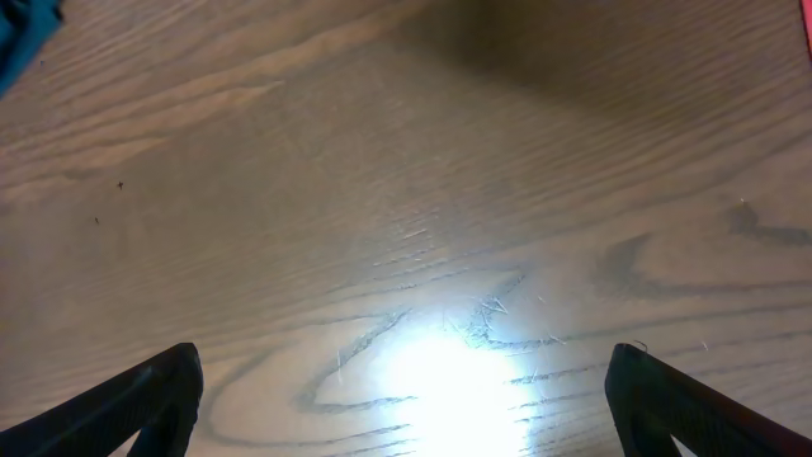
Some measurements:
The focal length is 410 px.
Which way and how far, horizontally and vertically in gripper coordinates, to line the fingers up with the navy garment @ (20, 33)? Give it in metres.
0.317 left, then 0.076 up

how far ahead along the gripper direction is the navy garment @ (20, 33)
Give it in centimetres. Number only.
29.9

